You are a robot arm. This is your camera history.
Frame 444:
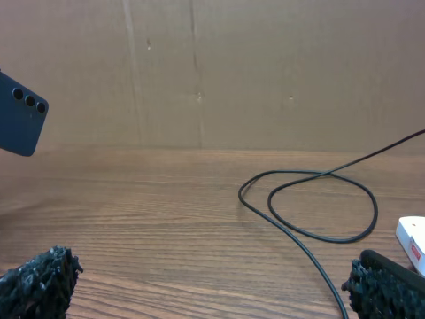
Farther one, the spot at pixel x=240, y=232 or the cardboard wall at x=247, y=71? The cardboard wall at x=247, y=71.
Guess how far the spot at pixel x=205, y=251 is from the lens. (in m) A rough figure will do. 0.36 m.
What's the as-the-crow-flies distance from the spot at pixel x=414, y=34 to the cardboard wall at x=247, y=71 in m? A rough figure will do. 0.30 m.
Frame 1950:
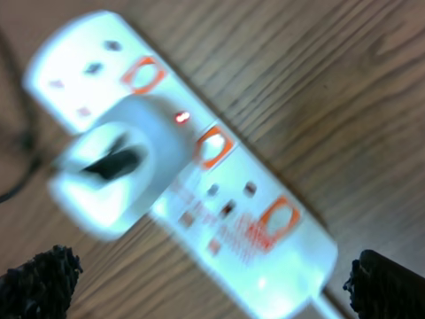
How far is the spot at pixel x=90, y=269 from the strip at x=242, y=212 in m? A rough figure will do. 0.13 m.
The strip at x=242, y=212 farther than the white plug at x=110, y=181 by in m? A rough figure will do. 0.04 m.
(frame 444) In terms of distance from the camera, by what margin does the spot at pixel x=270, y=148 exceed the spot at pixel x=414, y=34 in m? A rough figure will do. 0.14 m.
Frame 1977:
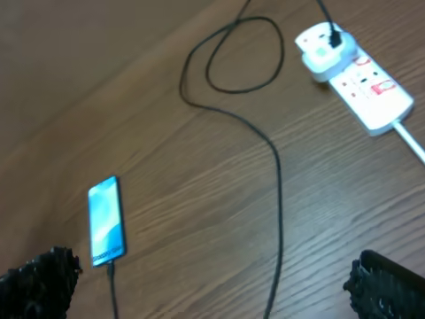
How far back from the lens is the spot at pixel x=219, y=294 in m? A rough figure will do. 0.40 m.
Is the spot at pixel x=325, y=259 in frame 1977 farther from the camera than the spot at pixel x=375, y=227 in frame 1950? Yes.
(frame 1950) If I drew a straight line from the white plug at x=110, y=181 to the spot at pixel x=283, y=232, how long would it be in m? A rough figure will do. 0.10 m.
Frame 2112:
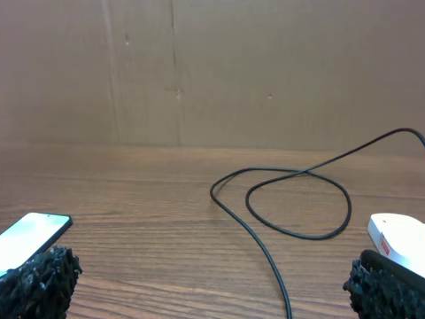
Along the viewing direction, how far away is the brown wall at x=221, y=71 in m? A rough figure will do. 0.57 m.
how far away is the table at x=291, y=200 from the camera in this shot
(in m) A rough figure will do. 0.44 m.
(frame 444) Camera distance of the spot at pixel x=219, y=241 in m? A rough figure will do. 0.37 m.
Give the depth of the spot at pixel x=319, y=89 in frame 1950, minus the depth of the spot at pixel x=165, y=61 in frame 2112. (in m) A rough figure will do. -0.42 m.
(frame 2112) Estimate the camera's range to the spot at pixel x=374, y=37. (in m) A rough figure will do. 0.51 m.
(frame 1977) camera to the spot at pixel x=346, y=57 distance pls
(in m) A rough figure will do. 0.39 m.
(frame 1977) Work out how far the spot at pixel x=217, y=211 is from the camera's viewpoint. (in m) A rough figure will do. 0.45 m.
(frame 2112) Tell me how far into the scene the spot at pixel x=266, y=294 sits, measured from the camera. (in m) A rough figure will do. 0.29 m.
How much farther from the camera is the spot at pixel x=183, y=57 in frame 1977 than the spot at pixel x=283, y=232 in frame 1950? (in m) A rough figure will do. 0.45 m.
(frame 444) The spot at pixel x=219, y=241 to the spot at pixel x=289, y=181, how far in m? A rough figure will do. 0.18 m.
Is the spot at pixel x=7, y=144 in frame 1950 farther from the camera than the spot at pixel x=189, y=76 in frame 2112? No.
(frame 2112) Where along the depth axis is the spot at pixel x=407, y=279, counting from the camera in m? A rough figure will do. 0.07 m.
